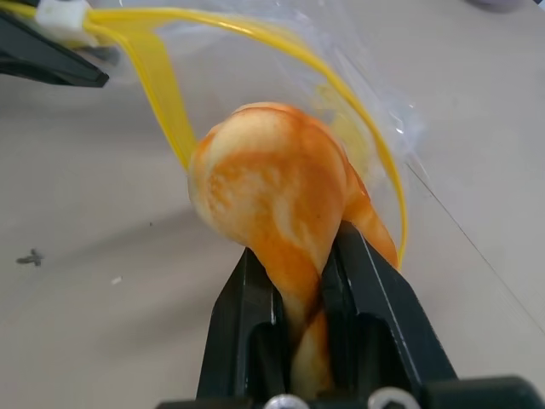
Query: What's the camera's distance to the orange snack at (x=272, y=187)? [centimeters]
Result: I'd say 6.3 centimeters.
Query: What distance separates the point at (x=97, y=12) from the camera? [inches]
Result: Estimated at 4.5 inches.
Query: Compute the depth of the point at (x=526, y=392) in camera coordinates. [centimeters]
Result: Roughly 4.7 centimeters.
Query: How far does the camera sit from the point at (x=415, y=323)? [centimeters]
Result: 5.8 centimeters from the camera.
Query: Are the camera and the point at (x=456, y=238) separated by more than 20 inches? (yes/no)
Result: no
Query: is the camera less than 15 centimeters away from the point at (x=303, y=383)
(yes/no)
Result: yes
